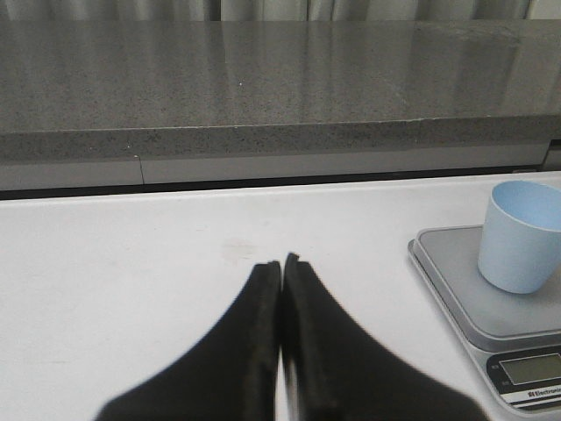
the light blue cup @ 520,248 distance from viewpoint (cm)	36
